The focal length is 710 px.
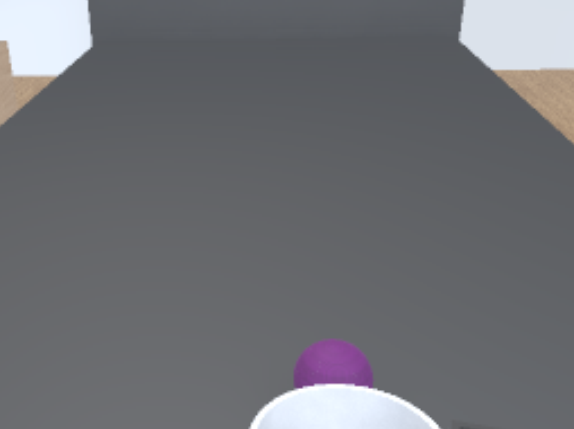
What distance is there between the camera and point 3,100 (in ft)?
8.359

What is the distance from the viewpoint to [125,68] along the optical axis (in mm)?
1328

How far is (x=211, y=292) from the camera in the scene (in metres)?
0.585

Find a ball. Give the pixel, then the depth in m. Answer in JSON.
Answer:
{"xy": [333, 364], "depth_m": 0.425}

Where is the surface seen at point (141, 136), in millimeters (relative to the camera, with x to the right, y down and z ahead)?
(-199, -107, 959)

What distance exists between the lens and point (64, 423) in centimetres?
42.9

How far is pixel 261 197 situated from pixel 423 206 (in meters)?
0.167

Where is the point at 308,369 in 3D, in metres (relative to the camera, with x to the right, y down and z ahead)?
(0.013, 0.093, 0.429)

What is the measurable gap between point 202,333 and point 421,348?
159 mm

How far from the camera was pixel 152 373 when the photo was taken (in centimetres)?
48.0

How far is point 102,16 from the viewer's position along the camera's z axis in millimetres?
1545

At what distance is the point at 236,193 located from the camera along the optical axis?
2.565 ft

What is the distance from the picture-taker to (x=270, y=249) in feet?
2.163
